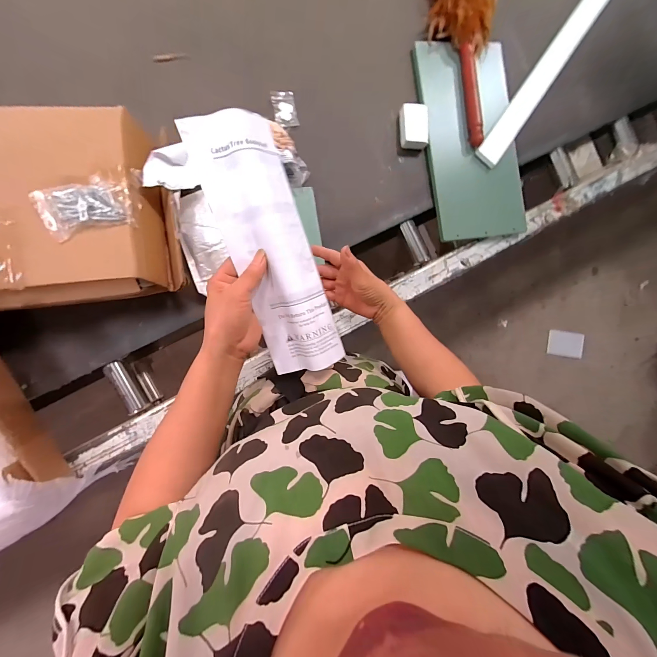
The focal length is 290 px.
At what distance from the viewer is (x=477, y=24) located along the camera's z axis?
0.539m

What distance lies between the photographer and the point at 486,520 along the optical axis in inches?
7.13

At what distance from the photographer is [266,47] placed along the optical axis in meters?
0.539

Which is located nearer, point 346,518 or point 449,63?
point 346,518

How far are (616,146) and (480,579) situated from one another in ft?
3.146

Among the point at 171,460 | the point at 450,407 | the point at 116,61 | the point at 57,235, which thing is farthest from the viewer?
the point at 116,61

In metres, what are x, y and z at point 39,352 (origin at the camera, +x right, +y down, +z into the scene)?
(-0.456, 0.038, 0.459)

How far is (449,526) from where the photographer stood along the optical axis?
180mm

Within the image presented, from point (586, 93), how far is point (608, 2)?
0.233 m

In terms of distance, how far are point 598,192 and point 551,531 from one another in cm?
78.0

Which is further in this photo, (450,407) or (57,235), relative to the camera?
(57,235)

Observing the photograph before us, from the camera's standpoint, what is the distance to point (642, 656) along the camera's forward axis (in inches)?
5.18

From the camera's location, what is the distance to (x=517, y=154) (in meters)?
0.592

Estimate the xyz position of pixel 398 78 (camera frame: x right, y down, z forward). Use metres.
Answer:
(0.136, -0.487, 0.567)

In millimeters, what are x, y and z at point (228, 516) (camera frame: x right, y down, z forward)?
(-72, 136, 209)

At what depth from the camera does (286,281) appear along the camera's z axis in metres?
0.324

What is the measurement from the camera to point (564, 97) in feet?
2.093

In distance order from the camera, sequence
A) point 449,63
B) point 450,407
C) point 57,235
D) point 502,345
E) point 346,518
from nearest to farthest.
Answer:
point 346,518 < point 450,407 < point 57,235 < point 449,63 < point 502,345

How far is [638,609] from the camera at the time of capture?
0.140 meters

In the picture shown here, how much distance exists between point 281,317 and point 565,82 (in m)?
0.832

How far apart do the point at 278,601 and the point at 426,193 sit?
24.61 inches

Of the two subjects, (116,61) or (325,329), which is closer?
(325,329)

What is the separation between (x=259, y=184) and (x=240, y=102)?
0.404 m
